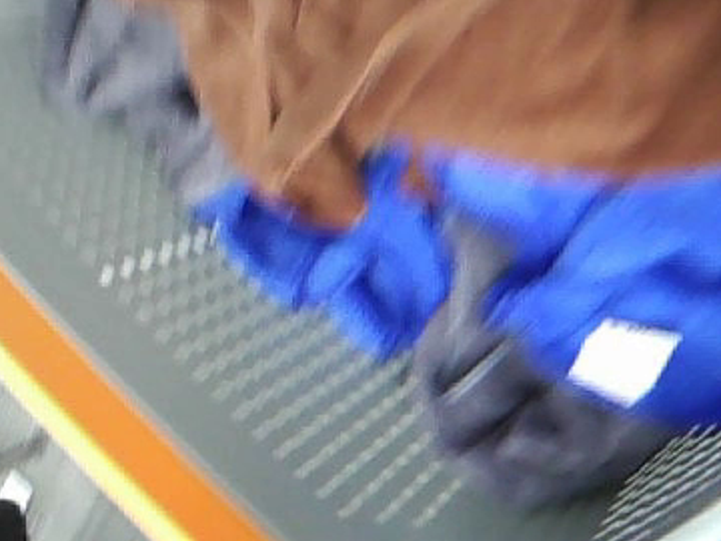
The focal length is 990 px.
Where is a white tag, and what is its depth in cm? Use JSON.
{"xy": [623, 361], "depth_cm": 34.8}
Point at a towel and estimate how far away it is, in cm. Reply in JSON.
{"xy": [589, 11], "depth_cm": 31.1}
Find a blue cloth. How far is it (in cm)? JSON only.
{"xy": [709, 271], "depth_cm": 32.5}
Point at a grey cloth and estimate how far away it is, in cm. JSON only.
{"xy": [509, 421], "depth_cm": 39.0}
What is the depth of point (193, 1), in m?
0.38
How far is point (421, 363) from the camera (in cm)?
42.1
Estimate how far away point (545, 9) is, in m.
0.32
